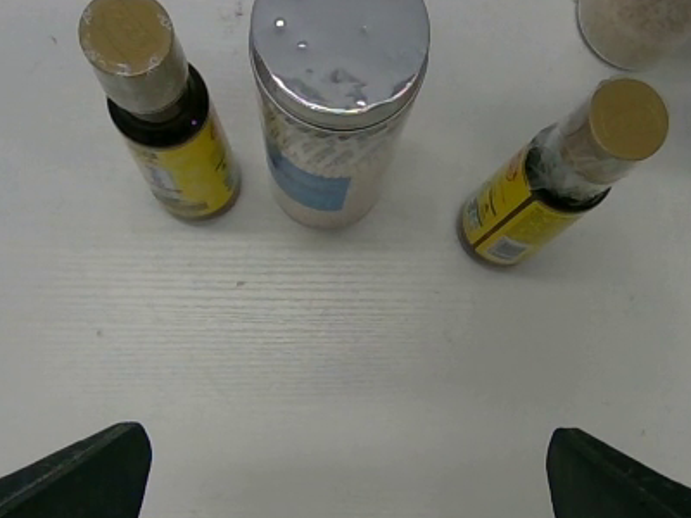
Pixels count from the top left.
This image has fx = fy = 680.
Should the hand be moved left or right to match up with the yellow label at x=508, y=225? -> right
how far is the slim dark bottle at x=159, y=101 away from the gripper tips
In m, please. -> roughly 0.138 m
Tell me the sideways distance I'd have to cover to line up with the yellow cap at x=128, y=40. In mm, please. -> left 68 mm
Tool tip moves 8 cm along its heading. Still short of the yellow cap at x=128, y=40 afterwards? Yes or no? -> yes
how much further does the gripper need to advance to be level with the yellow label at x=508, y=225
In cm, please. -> roughly 15.3 cm
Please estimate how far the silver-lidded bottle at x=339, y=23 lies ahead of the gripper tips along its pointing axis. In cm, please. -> roughly 13.0 cm
